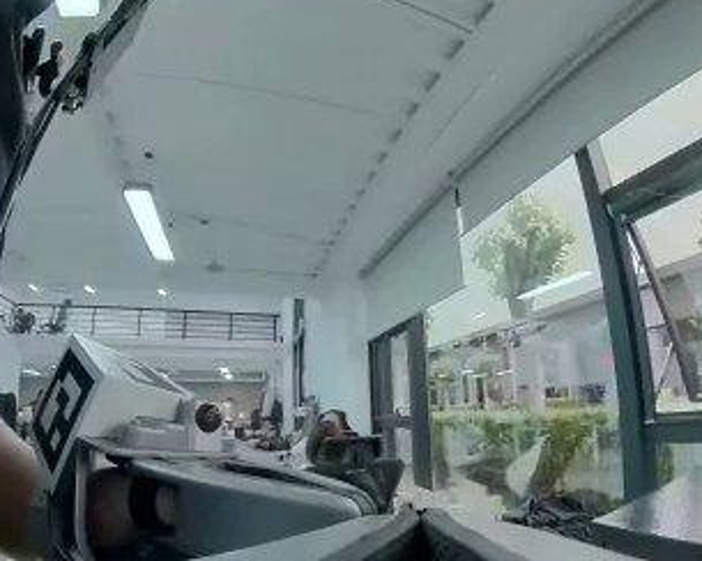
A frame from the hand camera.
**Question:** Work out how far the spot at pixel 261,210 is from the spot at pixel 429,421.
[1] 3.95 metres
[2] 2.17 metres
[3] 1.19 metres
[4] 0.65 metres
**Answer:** 2

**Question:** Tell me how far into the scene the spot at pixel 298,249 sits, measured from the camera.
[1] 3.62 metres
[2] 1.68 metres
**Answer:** 1

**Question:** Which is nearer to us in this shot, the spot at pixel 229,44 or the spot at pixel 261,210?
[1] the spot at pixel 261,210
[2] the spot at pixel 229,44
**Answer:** 2

